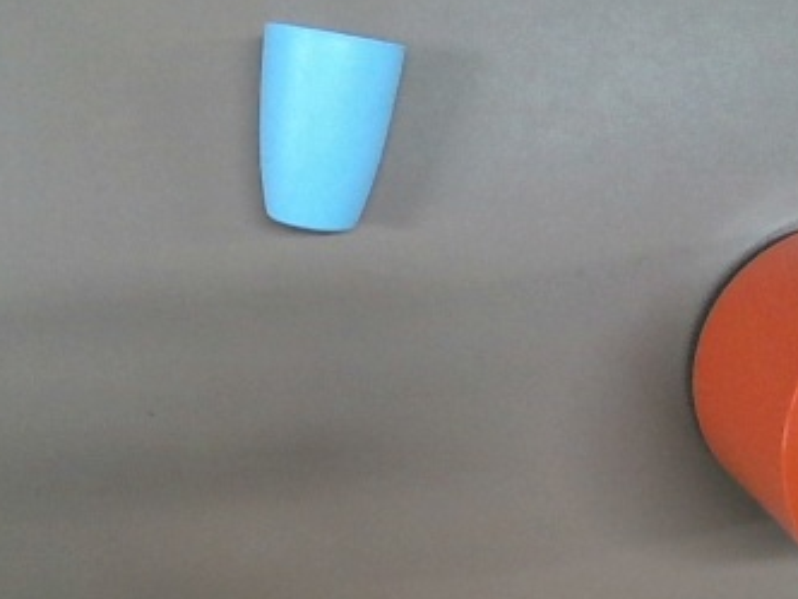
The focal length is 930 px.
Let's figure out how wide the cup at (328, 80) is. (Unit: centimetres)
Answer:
7.0 centimetres
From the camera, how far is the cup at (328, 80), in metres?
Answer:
0.499 metres
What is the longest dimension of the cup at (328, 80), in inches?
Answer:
4.4 inches
